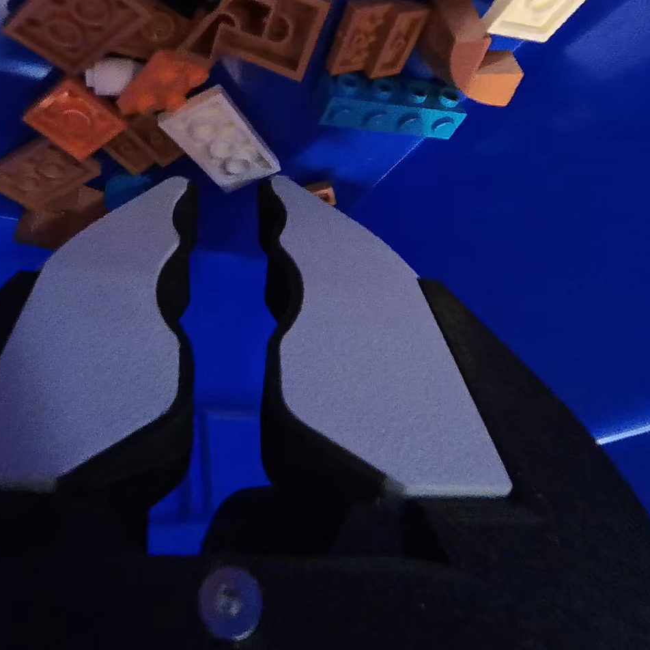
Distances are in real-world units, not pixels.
(1) Distance of point (18, 161) relative to point (516, 36)?
Solution: roughly 110 mm
(2) From this vantage point, how far off is point (516, 36)?
Solution: Looks like 105 mm.
(3) Where along the depth axis is point (391, 76), counting from the camera?
Solution: The depth is 117 mm.
(4) what is the distance from camera to point (18, 161) minus the distance to point (104, 506)
Solution: I'd say 51 mm.
(5) From the camera, how far is point (582, 137)?
Solution: The depth is 110 mm.
